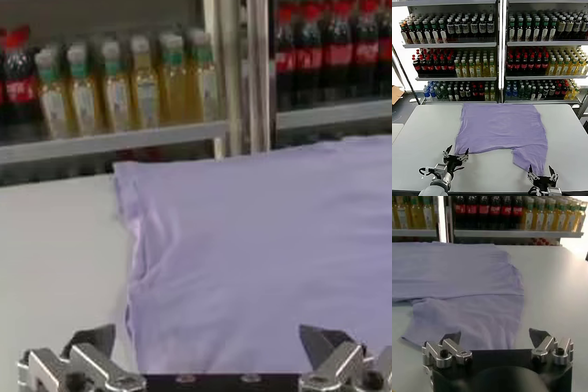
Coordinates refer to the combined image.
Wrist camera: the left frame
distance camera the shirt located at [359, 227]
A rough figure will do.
39 cm.
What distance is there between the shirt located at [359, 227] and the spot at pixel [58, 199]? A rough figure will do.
31 cm.
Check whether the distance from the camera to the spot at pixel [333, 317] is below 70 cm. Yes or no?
Yes.
